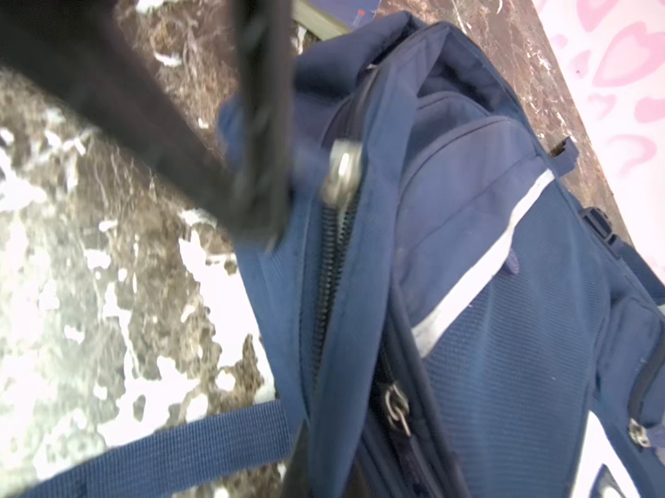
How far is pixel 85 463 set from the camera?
110 millimetres

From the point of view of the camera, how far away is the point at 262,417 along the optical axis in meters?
0.139

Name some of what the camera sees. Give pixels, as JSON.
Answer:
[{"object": "zipper track", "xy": [329, 267]}]

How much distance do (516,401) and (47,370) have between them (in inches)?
7.93

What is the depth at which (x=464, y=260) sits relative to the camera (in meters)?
0.118

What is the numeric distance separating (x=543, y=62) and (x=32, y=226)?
58.1 centimetres

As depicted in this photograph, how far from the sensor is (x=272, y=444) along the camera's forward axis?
5.42 inches

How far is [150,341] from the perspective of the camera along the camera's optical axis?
13.2 centimetres

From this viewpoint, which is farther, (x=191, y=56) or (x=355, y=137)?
(x=191, y=56)

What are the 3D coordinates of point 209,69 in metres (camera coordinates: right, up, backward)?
(-0.084, 0.114, -0.186)

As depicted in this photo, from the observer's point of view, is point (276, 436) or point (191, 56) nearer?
point (276, 436)

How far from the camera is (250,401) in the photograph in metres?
0.143

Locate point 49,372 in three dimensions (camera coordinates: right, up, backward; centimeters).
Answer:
(-12.2, -5.0, -11.4)

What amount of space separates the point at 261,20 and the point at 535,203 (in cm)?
20.3

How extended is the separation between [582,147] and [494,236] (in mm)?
380

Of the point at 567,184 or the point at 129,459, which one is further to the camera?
the point at 567,184

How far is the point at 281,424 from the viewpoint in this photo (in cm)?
14.2

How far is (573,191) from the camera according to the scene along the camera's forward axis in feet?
1.136
